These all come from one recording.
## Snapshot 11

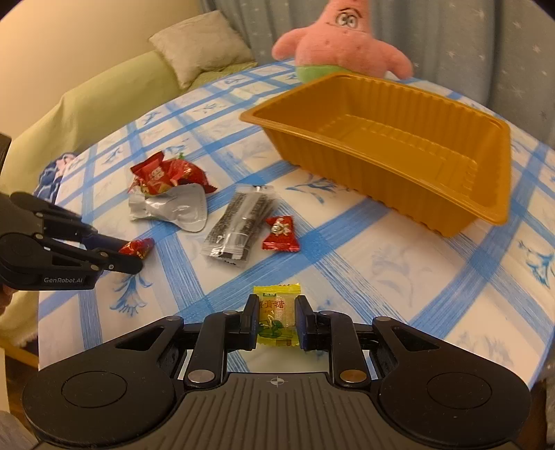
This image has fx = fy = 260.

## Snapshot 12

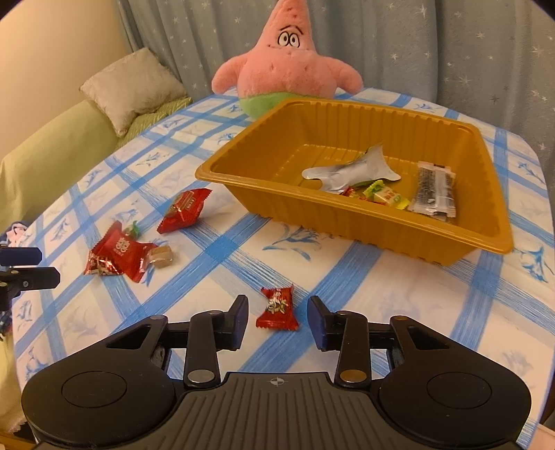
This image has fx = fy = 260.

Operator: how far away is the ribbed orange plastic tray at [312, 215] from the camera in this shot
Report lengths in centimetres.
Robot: About 22.2 cm
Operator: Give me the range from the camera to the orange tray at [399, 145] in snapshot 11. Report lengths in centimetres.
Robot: About 29.7 cm
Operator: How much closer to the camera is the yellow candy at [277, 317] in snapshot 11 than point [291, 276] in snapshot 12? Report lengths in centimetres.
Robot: 8.9 cm
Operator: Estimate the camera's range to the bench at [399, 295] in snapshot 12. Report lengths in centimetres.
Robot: About 19.3 cm
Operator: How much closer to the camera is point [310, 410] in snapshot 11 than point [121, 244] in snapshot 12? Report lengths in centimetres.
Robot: 19.7 cm
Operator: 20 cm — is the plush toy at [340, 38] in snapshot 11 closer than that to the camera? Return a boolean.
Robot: False
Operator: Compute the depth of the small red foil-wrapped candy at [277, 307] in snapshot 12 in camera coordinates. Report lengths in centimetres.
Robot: About 18.8 cm
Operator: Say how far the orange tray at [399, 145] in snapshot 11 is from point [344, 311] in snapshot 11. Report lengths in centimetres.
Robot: About 23.6 cm
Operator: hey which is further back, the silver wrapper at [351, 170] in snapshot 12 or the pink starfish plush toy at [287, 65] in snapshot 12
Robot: The pink starfish plush toy
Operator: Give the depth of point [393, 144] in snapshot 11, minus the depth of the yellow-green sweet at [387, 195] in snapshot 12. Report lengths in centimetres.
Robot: 5.6 cm
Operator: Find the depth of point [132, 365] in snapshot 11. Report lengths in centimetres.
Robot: About 5.5 cm
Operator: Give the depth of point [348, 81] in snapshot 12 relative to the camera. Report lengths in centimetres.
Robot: About 36.6 cm
